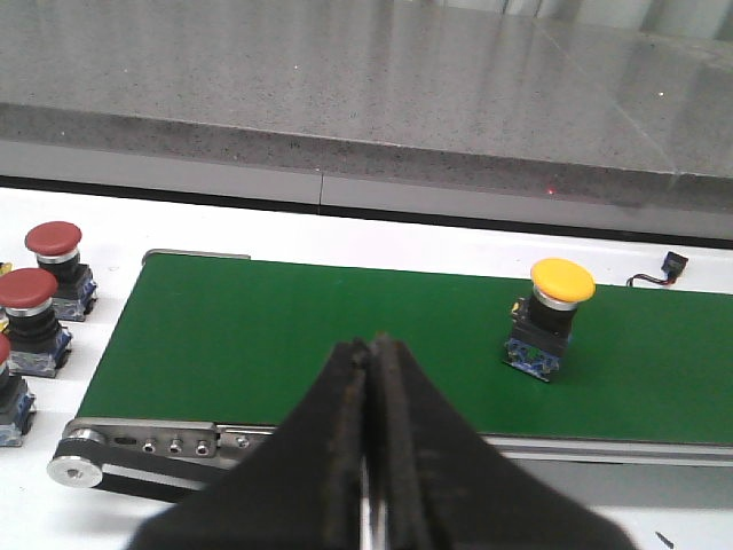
What's the range from the camera to the spot at pixel x=15, y=64? A rough figure will do. Tell me briefly.
Close to 60 cm.
The spot at pixel x=549, y=347 is how far from the camera? A rough figure will do. Tell me briefly.
Looks like 36 cm.
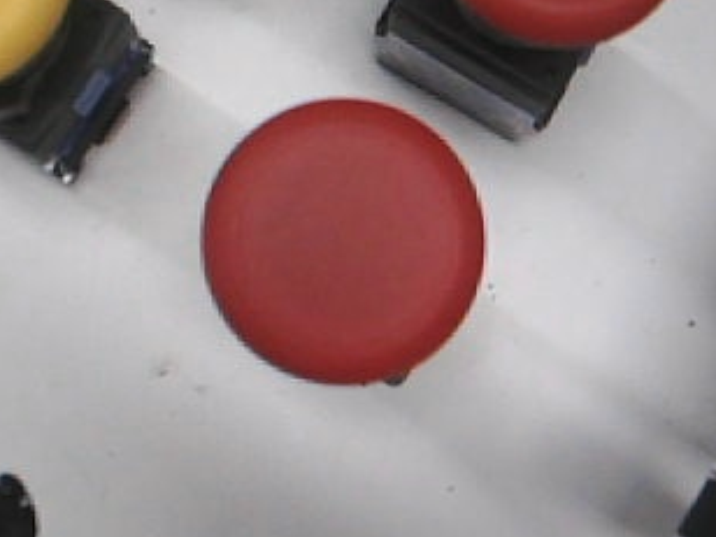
What's the range from the camera to the spot at pixel x=282, y=387? A rough figure will do. Tell me briefly.
Close to 22 cm.
The spot at pixel x=340, y=240 is how far from the camera? A rough figure will do. Tell me briefly.
Looks like 15 cm.
